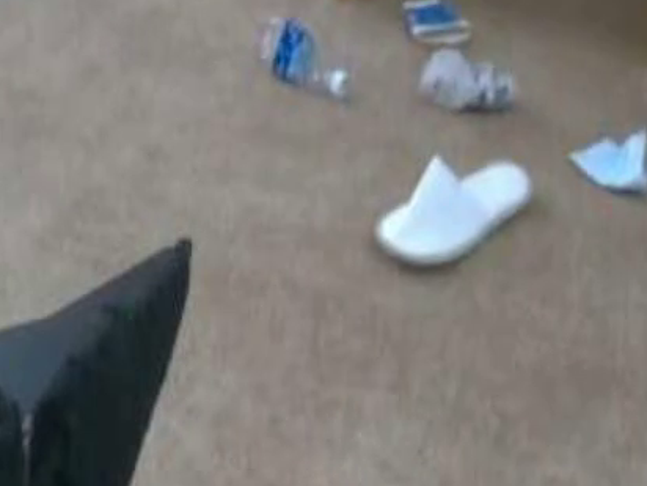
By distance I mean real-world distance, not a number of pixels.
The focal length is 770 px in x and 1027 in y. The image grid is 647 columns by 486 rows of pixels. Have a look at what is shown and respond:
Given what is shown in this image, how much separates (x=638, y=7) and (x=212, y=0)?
36.62 inches

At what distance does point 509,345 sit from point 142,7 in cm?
89.6

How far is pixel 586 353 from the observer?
0.861 metres

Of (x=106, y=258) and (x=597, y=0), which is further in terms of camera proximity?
(x=597, y=0)

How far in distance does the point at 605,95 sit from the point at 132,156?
80.3 cm

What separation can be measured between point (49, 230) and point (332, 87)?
466 mm

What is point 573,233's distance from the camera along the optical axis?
1.026 m

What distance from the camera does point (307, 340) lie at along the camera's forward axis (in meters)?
0.861

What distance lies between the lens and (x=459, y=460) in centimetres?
74.6

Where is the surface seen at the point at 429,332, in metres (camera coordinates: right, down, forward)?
(0.125, 0.078, 0.876)

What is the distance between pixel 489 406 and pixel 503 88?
55.7 cm

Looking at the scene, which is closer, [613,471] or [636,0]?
[613,471]

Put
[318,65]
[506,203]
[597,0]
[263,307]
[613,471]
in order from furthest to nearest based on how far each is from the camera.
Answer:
[597,0], [318,65], [506,203], [263,307], [613,471]

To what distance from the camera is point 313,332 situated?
0.870 metres

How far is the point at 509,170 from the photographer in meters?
1.071

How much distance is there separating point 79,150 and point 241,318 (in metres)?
0.364

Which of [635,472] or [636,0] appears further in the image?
[636,0]

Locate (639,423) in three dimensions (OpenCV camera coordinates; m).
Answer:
(0.342, 0.146, 0.784)

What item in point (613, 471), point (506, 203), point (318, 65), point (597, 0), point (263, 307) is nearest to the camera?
point (613, 471)

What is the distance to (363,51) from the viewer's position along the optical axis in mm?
1386

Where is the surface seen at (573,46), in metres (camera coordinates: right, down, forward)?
(0.499, -0.293, 1.478)

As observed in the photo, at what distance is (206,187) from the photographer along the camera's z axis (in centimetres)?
106.2

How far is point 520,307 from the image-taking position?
0.913 metres
